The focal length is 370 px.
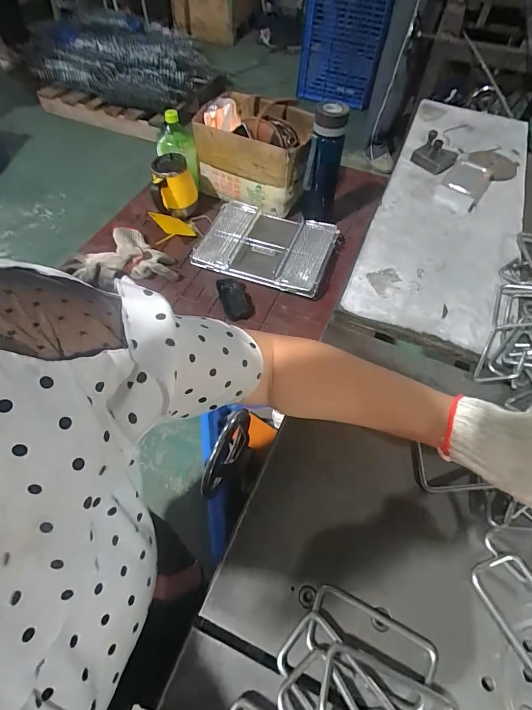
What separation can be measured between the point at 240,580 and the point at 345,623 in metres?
0.096

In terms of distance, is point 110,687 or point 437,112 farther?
point 437,112

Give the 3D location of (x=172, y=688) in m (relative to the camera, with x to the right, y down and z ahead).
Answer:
(-0.074, 0.265, 0.294)

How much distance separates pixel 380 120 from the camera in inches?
86.68

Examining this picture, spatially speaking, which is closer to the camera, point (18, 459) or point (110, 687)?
point (18, 459)

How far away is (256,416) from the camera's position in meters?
1.120

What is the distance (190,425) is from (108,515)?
3.327 feet

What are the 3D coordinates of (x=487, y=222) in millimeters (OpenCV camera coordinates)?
(383, -228, 640)

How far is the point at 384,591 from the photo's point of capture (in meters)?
0.330

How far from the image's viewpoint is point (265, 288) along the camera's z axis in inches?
33.79

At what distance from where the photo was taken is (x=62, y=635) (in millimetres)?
250

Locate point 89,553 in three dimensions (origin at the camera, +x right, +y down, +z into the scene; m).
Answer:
(-0.124, 0.139, 0.260)

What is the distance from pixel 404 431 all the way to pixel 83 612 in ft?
0.964

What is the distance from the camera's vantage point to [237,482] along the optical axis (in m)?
0.920

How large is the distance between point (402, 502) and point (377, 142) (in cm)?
249.6

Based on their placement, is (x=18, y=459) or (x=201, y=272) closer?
(x=18, y=459)

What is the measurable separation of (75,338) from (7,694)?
20.7cm

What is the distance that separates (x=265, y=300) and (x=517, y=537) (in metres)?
0.634

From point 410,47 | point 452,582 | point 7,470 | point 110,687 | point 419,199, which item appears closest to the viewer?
point 7,470

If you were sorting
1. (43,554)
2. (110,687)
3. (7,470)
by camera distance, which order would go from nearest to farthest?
(7,470), (43,554), (110,687)

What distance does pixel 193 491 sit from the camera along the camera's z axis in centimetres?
117.5

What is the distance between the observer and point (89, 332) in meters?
0.250

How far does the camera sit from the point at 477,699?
0.295m
